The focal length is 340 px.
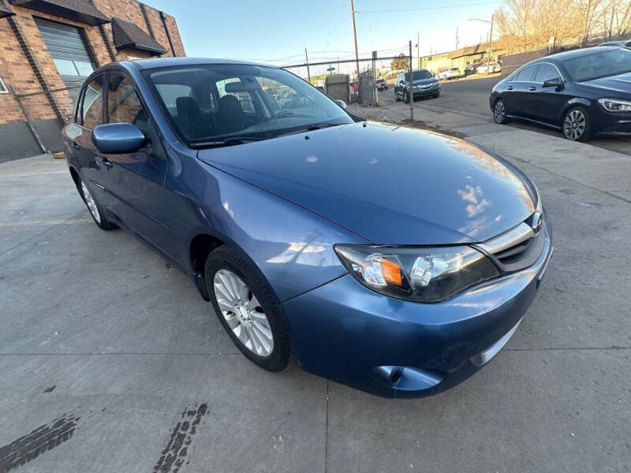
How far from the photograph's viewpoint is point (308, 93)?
2.97 metres

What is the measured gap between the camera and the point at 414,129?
2.59 metres

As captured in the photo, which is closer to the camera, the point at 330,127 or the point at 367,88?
the point at 330,127

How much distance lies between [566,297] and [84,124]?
431 cm

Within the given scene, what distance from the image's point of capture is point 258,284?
154cm

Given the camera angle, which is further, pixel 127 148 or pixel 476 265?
pixel 127 148

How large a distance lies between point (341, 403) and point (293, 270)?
78 cm

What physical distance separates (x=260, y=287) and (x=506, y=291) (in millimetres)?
1030

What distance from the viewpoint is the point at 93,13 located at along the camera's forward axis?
36.5ft

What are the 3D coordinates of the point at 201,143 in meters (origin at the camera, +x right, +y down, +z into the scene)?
(-0.66, -0.54, 1.98)

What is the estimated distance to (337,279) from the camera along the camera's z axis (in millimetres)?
1310

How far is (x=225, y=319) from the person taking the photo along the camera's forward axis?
80.0 inches

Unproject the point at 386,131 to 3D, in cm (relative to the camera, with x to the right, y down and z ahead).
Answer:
(50, -74, 240)

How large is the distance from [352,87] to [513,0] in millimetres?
31983

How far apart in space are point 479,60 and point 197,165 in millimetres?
75732

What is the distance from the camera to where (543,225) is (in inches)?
70.6

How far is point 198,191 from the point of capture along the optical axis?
176cm

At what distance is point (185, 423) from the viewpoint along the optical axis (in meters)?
1.66

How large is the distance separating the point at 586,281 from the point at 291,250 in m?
2.21

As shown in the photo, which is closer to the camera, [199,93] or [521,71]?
[199,93]

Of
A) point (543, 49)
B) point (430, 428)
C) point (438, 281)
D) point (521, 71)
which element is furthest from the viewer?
point (543, 49)

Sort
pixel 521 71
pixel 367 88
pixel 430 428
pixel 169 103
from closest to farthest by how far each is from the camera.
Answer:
pixel 430 428
pixel 169 103
pixel 521 71
pixel 367 88

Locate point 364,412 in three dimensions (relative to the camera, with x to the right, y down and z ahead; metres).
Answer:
(0.23, 0.85, 1.63)
